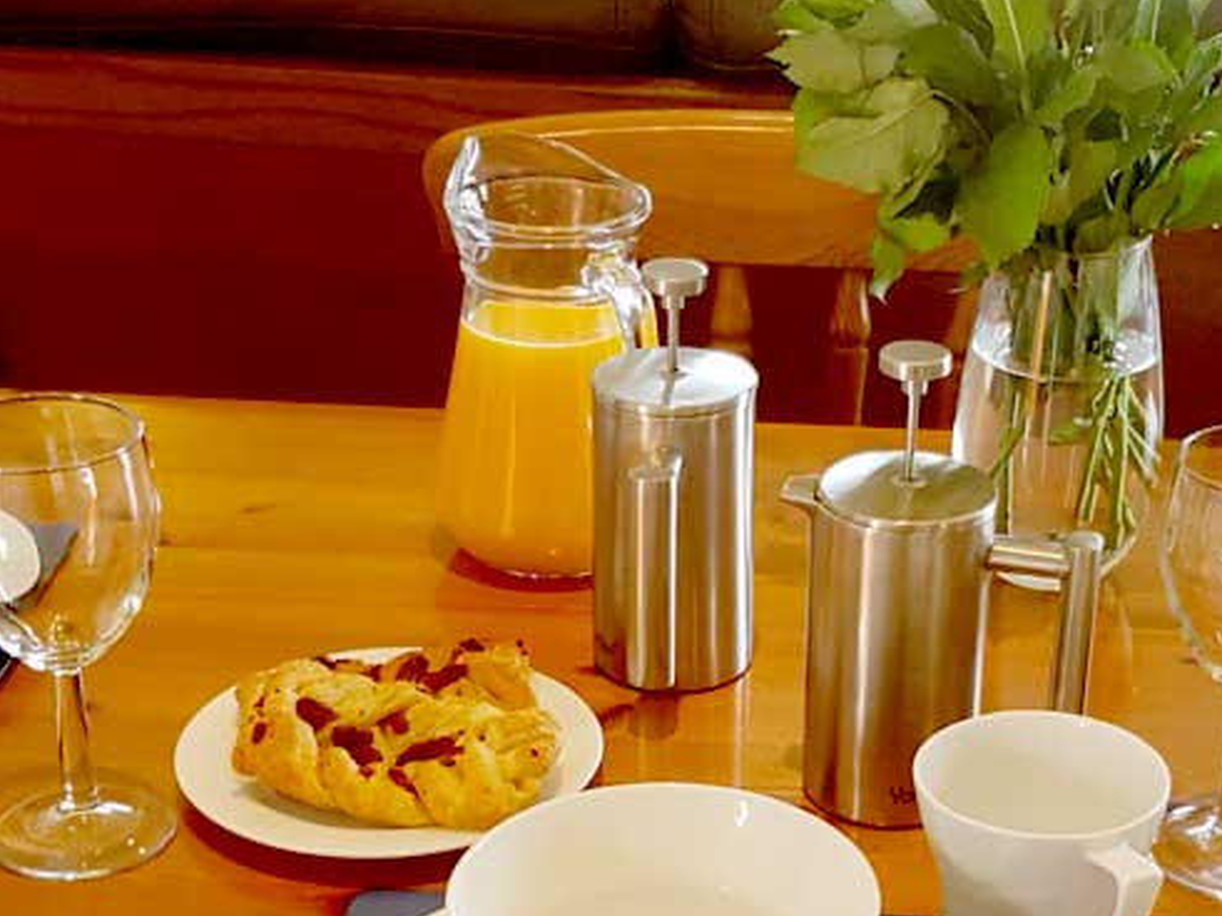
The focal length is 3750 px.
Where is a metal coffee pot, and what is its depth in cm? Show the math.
Position in the image: (914, 608)
Opposite edges: (874, 822), (949, 359)
Apparent size = sqrt((949 - 874)**2 + (822 - 359)**2) = 469 px
True size ~ 18.7 cm
Depth = focal length * true size / apparent size = 3750 * 18.7 / 469 = 149.5 cm
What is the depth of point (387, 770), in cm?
145.6
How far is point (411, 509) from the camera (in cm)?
176.1
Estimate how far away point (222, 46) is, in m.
2.45
